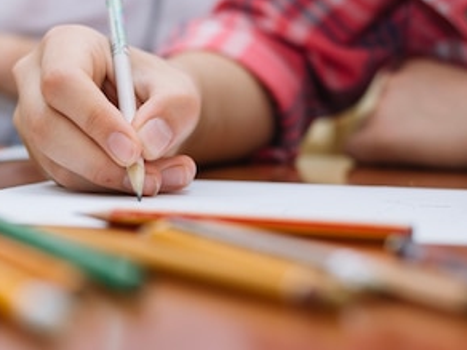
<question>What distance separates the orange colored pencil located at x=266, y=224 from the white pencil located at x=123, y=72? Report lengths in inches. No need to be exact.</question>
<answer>8</answer>
